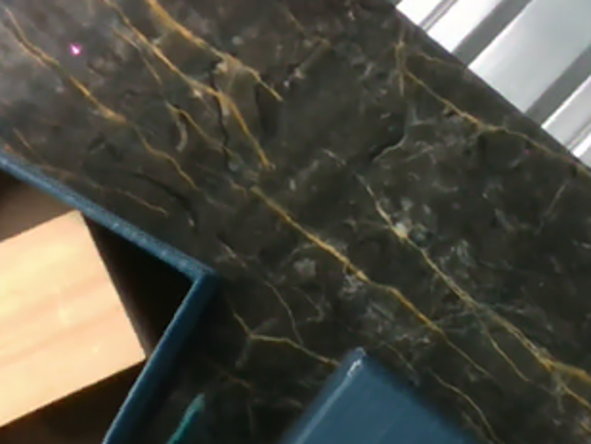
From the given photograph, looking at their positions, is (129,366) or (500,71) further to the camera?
(500,71)

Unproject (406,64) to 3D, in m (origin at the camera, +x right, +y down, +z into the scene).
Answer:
(0.047, -0.066, 0.364)

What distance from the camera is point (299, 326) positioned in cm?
35.5

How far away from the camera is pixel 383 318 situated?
0.355 m

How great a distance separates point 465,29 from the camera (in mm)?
367

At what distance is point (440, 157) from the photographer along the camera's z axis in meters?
0.361

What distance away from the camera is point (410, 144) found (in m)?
0.361

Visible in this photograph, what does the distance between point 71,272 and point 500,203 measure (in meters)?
0.175

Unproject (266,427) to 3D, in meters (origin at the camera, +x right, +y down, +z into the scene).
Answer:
(-0.012, 0.084, 0.351)

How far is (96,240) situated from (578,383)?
0.662ft

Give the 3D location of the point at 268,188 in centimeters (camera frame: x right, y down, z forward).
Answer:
(-1.1, -1.4, 36.0)

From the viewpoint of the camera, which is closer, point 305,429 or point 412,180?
point 305,429

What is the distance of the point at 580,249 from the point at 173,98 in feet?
0.593

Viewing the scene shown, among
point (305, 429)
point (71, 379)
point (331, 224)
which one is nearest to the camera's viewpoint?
point (71, 379)

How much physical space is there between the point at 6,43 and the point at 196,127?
8.6cm

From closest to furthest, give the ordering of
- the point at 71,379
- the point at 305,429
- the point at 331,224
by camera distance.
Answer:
1. the point at 71,379
2. the point at 305,429
3. the point at 331,224

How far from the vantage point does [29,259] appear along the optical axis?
0.297 metres

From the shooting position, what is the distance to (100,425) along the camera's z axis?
0.349 metres

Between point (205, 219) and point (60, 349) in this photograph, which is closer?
point (60, 349)

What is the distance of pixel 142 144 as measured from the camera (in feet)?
1.186

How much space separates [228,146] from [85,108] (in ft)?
0.203

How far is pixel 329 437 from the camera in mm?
319

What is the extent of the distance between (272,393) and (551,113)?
0.165 metres
